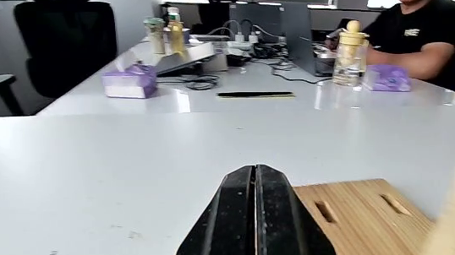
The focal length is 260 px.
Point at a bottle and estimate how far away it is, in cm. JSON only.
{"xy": [351, 63], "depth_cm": 82.4}
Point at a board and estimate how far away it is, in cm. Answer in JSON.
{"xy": [377, 232], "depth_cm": 26.4}
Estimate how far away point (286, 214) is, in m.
0.07
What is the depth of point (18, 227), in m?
0.28
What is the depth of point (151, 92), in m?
0.69
